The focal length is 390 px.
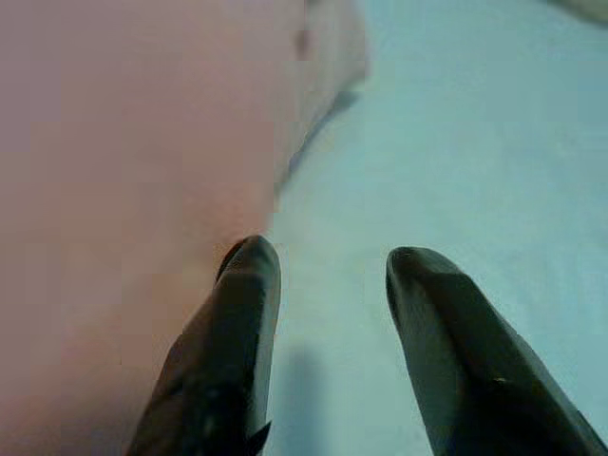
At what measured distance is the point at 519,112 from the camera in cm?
42.0

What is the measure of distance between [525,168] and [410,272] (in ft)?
1.067

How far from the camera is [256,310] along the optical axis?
0.226ft

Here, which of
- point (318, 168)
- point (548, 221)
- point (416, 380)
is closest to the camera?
point (416, 380)

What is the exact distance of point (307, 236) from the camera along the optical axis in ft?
0.674

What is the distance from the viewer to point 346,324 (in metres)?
0.186

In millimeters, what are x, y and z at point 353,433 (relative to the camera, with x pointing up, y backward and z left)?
(-85, -159, -22)

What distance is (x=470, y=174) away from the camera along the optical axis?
0.312m

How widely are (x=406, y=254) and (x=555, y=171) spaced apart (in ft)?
1.142

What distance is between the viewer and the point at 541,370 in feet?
0.205

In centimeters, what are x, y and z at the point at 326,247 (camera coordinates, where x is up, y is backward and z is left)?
(-1.0, -20.8, -1.3)

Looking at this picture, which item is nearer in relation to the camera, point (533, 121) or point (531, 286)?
point (531, 286)

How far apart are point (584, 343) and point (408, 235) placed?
12.7cm

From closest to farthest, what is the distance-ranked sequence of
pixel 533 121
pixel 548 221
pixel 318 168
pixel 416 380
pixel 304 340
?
pixel 416 380 < pixel 304 340 < pixel 318 168 < pixel 548 221 < pixel 533 121

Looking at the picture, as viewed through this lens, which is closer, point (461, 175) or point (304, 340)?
point (304, 340)

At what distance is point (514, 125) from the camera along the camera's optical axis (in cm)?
39.5

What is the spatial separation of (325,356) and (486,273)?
13.4 centimetres

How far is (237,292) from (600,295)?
30.0 cm

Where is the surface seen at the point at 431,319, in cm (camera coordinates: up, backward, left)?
(-1.7, -7.2, -2.5)

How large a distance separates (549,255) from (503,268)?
55 mm

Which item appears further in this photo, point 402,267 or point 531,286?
point 531,286

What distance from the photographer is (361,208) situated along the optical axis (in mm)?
242

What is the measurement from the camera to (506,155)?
351mm
